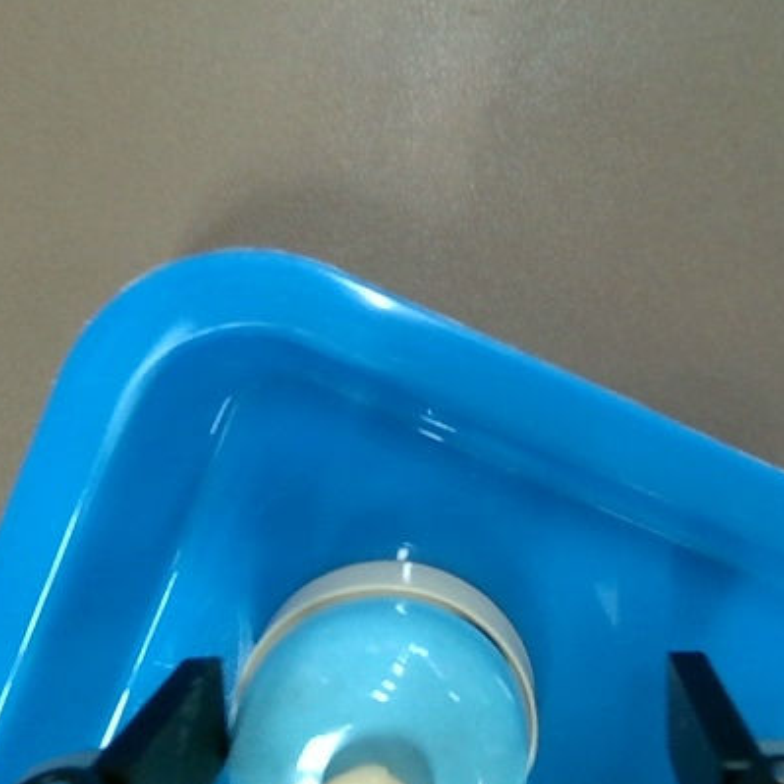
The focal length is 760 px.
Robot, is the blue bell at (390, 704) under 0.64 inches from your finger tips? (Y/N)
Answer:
N
